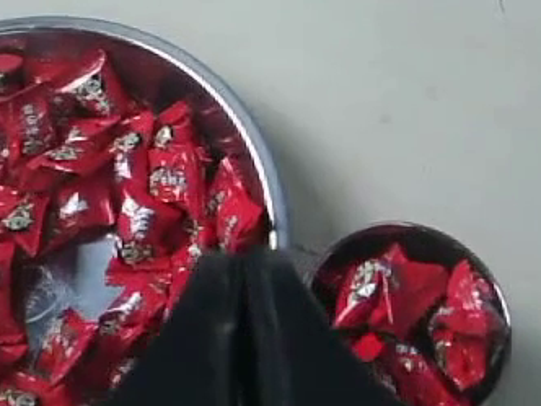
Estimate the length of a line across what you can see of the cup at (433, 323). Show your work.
True size ~ 6.3 cm
Opposite edges: (347, 237), (495, 386)
Apparent size = sqrt((495 - 347)**2 + (386 - 237)**2) = 210 px
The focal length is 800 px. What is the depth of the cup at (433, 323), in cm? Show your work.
Depth = focal length * true size / apparent size = 800 * 6.3 / 210 = 24.0 cm
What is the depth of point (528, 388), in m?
0.313
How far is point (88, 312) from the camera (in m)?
0.341
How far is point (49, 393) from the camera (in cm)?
31.1
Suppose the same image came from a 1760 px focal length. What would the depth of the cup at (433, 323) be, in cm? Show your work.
Depth = focal length * true size / apparent size = 1760 * 6.3 / 210 = 52.8 cm
